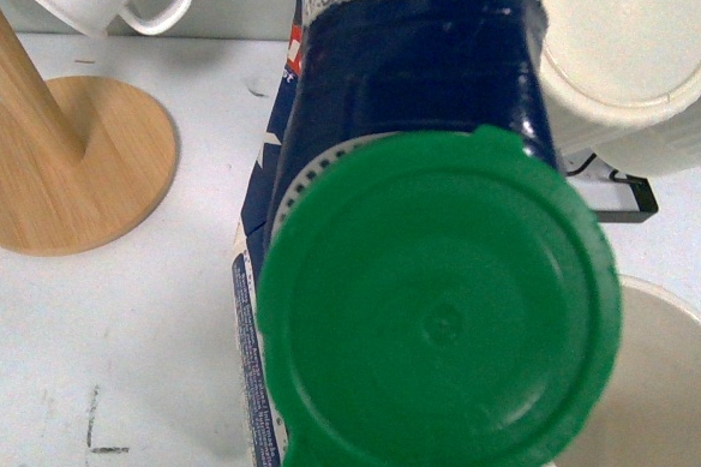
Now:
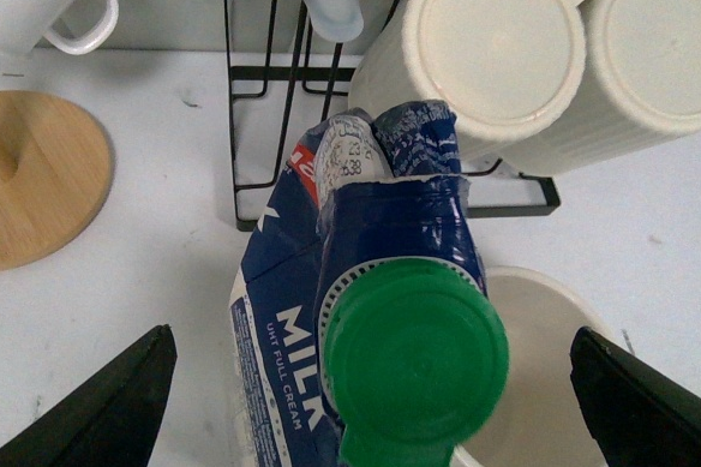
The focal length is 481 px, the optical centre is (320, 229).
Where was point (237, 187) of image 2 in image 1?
hidden
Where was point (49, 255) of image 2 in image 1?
[112, 241]
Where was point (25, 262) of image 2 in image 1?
[88, 247]
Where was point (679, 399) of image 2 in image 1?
on the gripper
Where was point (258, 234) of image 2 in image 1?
moved
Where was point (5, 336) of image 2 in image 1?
[65, 321]
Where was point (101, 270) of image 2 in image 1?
[162, 259]
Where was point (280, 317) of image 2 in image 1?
hidden
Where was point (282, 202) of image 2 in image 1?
moved
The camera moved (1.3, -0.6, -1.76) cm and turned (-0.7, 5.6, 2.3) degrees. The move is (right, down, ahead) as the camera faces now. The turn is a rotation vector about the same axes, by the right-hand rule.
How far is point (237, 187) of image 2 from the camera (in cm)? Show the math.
Same point in image 1: hidden, so can't triangulate
Estimated depth ≈ 30.8 cm
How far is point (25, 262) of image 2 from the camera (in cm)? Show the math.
Same point in image 1: (88, 247)
Lens distortion: small
With the camera's turn undone = (88, 247) rotated by (0.7, -5.6, -2.3) degrees = (28, 253)
Disparity in y = 253 - 262 = -9 px, too small to triangulate
Estimated depth ≈ 26.6 cm
